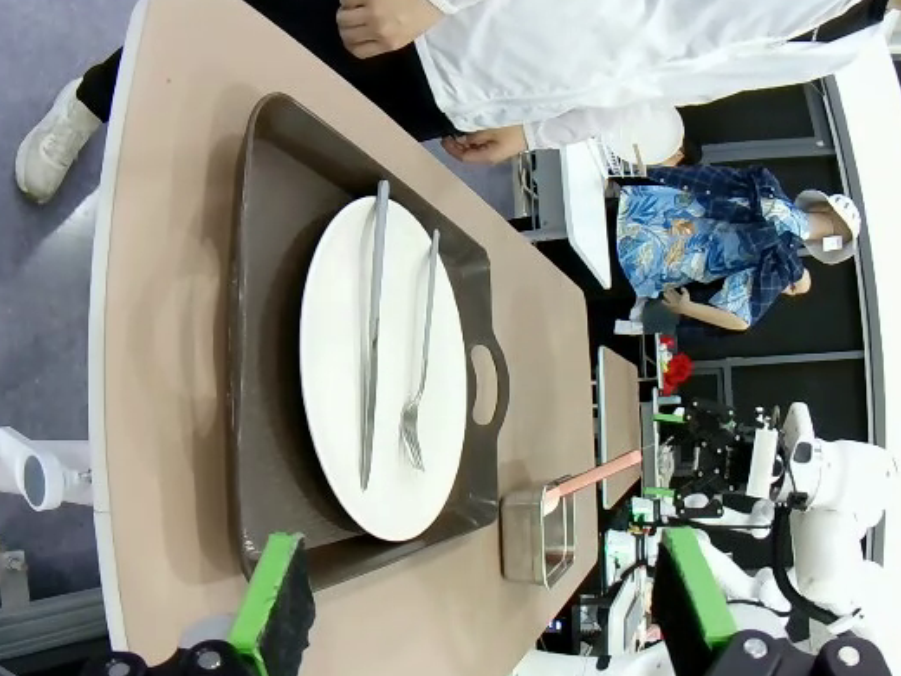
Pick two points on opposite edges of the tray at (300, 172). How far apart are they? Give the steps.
True span ≈ 28.5 cm
Edges: (369, 158), (369, 571)
Span in pixels = 571 − 158 = 413 px
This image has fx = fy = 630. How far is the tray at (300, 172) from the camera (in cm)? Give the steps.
Depth = focal length × true span / span in pixels = 630 × 28.5 / 413 = 43.5 cm
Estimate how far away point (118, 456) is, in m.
0.253
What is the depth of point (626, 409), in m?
2.635
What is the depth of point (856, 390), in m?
4.028
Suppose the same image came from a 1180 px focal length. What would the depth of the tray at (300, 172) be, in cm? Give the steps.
Depth = focal length × true span / span in pixels = 1180 × 28.5 / 413 = 81.4 cm
